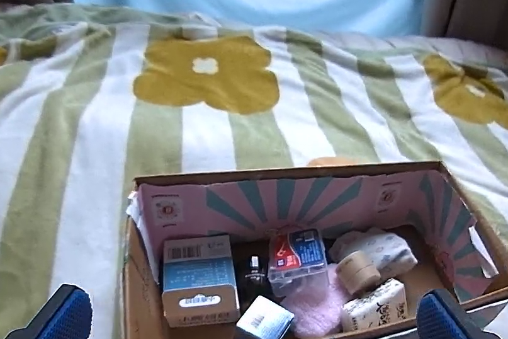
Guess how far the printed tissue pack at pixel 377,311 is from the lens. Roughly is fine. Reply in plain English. The distance between the lens and the printed tissue pack at pixel 377,311 is 13 inches.
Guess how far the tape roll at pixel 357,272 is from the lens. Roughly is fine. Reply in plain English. The distance between the lens and the tape roll at pixel 357,272 is 14 inches.
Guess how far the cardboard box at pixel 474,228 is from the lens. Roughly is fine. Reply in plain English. The distance between the lens and the cardboard box at pixel 474,228 is 13 inches.
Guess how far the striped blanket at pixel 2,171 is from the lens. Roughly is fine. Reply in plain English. The distance between the lens and the striped blanket at pixel 2,171 is 16 inches.
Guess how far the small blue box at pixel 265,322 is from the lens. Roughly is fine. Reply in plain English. The distance between the lens and the small blue box at pixel 265,322 is 12 inches.
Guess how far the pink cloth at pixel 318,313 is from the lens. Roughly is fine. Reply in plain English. The distance between the lens and the pink cloth at pixel 318,313 is 13 inches.
